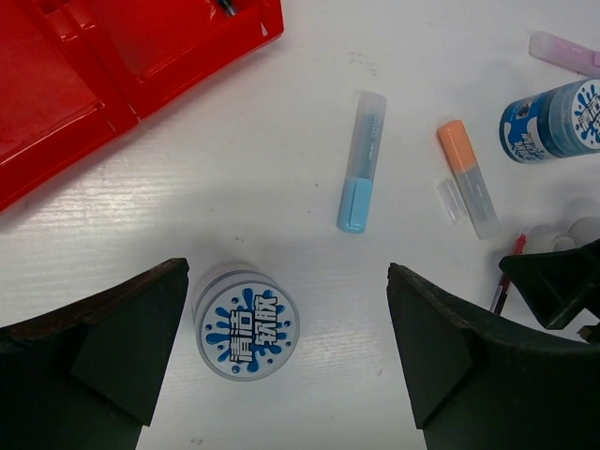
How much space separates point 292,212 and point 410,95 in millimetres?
153

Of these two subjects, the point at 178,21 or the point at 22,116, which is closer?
the point at 22,116

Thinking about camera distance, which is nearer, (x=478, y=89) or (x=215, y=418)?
(x=215, y=418)

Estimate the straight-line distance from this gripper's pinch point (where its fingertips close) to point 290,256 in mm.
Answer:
151

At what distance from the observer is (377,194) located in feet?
1.06

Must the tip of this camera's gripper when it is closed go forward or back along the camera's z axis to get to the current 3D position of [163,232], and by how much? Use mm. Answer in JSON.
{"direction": "forward", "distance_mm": 119}

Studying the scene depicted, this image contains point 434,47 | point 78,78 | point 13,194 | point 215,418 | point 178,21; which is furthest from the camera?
point 434,47

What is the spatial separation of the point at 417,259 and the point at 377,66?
0.17m

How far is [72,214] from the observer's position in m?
0.25

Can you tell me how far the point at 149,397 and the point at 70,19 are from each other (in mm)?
178

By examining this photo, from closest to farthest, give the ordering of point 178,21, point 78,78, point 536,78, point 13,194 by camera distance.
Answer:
point 13,194 → point 78,78 → point 178,21 → point 536,78

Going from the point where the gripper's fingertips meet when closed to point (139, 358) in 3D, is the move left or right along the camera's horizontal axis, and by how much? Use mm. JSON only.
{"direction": "left", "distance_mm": 41}

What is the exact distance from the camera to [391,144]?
1.067 ft

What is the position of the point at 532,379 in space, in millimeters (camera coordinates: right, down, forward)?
(36, 23, 56)

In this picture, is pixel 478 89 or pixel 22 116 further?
pixel 478 89

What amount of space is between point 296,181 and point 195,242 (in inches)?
3.65

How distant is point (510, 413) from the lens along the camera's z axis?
6.3 centimetres

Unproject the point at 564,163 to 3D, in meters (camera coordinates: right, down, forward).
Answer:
(0.286, -0.070, 0.394)

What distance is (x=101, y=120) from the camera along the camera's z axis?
8.58 inches

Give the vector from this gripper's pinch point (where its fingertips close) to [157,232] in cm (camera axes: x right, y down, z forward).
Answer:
(-9.8, -1.4, 11.8)

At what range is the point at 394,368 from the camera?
337 mm

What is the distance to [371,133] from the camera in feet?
1.00

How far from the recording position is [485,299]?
36.8 centimetres

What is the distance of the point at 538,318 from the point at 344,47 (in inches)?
10.62

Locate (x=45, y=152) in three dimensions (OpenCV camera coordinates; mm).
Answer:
(-146, -44, 209)

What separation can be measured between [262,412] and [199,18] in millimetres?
307

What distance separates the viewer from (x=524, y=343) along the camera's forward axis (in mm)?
68
